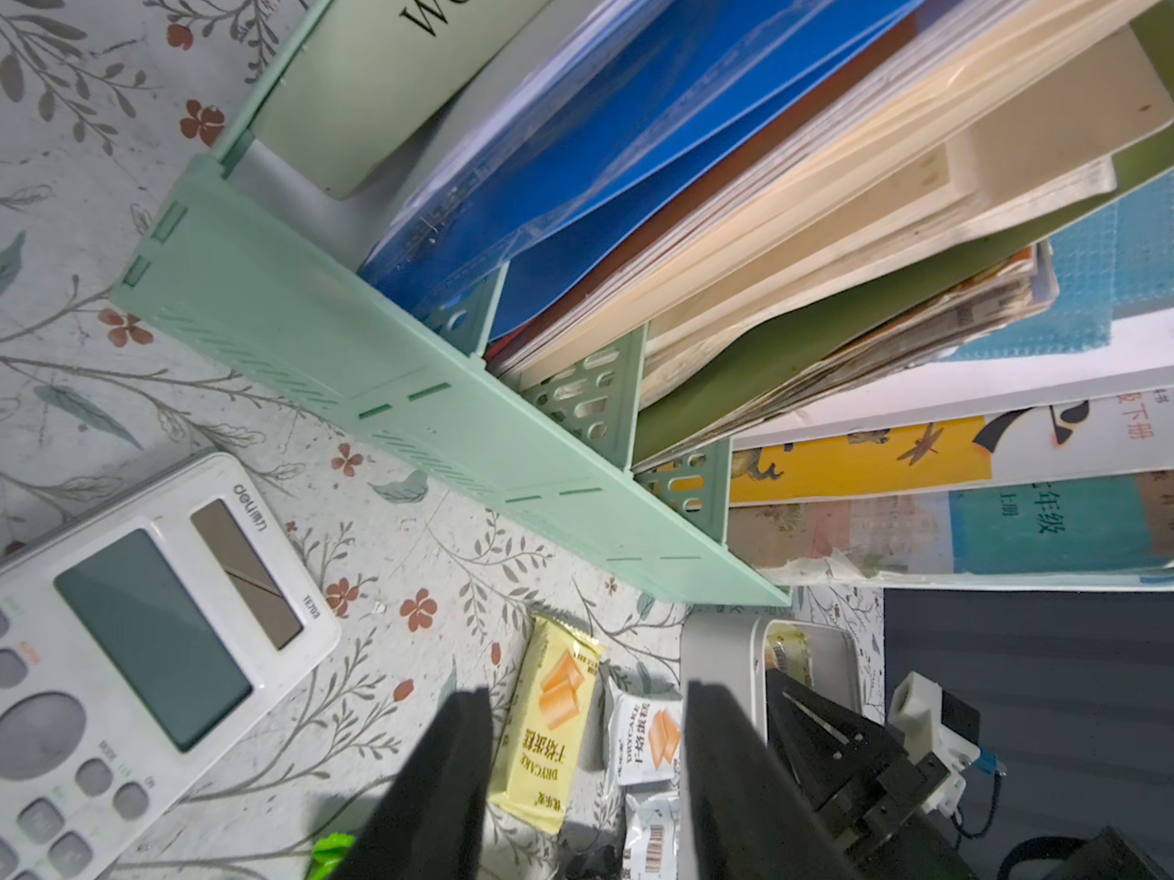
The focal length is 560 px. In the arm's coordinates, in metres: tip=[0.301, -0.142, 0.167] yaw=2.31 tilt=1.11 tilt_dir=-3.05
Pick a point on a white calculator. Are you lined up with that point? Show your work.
White calculator: pixel (7, 728)
Going straight down, the gripper lands at: (251, 660)
Gap right in the image ≈ -0.053 m
Gap up in the image ≈ -0.011 m
Image right, in the arm's axes = (cos(yaw), sin(yaw)) = (cos(2.31), sin(2.31)) = (-0.674, 0.739)
Image up, in the arm's axes = (-sin(yaw), cos(yaw)) = (-0.739, -0.674)
Move = gap right * image right + gap up * image up = -0.053 * (-0.674, 0.739) + (-0.011) * (-0.739, -0.674) = (0.044, -0.032) m
Goal = tip + move = (0.301, -0.142) + (0.044, -0.032) = (0.345, -0.174) m
Distance to move = sqrt(0.044^2 + (-0.032)^2) = 0.054 m
Lined up (within 0.02 m)? 0.054 >= 0.02, so no
